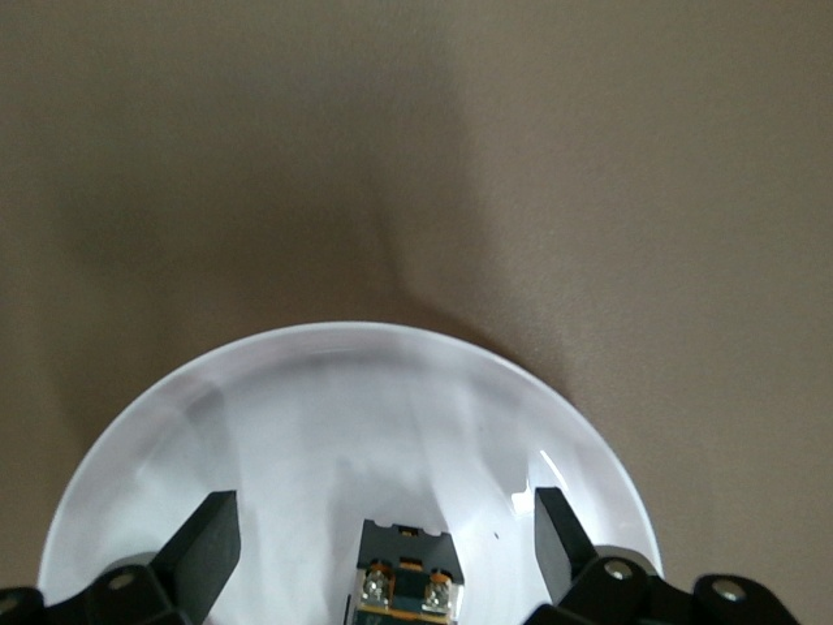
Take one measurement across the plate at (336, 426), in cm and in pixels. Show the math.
True size: about 15.9 cm
Edge pixels: (76, 473), (626, 473)
Apparent size = 626 - 76 = 550 px
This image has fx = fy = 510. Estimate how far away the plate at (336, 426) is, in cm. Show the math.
Depth = focal length * true size / apparent size = 510 * 15.9 / 550 = 14.7 cm
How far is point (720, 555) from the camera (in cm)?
16.7
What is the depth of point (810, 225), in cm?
15.5
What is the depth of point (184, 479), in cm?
15.2
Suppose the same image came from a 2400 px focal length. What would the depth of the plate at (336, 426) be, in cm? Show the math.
Depth = focal length * true size / apparent size = 2400 * 15.9 / 550 = 69.4 cm
